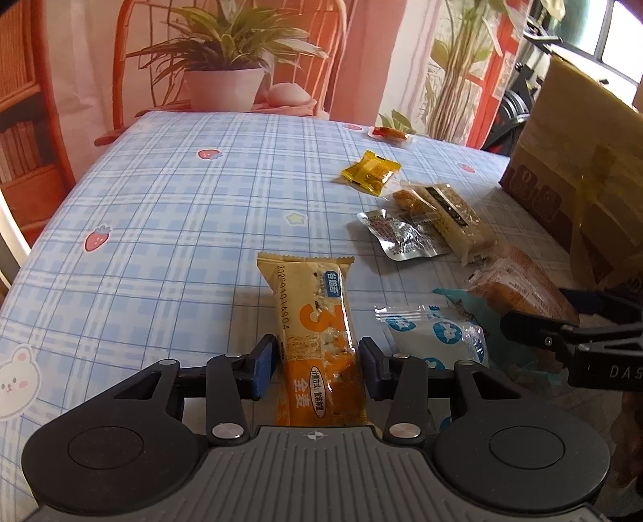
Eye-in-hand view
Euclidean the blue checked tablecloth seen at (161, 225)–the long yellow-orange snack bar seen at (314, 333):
169 millimetres
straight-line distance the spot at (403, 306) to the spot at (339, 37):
488 millimetres
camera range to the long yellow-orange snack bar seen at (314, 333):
132 millimetres
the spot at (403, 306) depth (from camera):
205 millimetres
